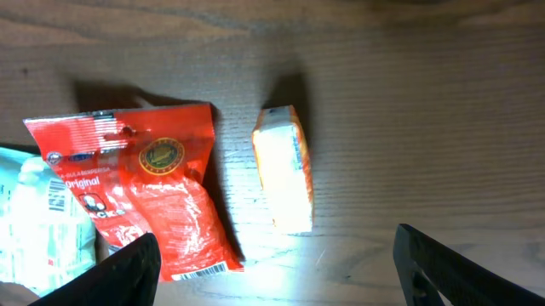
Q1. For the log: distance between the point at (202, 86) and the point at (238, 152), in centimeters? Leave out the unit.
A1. 5.6

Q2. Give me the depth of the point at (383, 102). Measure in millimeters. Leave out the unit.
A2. 200

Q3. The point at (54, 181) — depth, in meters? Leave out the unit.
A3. 0.207

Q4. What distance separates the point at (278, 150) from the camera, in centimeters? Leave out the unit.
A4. 15.8

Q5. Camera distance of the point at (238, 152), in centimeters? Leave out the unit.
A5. 21.5

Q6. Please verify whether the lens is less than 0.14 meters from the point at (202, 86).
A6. Nope.

